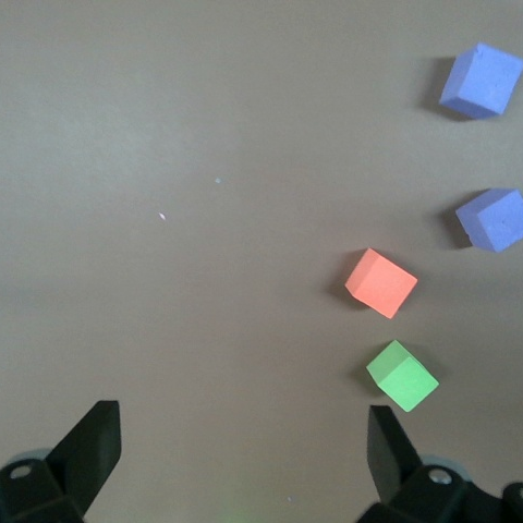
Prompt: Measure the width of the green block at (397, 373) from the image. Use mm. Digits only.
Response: 81

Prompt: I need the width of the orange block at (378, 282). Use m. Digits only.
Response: 0.075

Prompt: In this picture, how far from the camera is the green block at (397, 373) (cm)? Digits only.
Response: 56.1

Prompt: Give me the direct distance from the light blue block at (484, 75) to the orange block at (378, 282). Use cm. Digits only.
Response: 26.9

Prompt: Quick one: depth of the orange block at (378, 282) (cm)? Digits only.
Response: 53.5

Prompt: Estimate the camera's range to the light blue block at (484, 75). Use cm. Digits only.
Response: 48.2

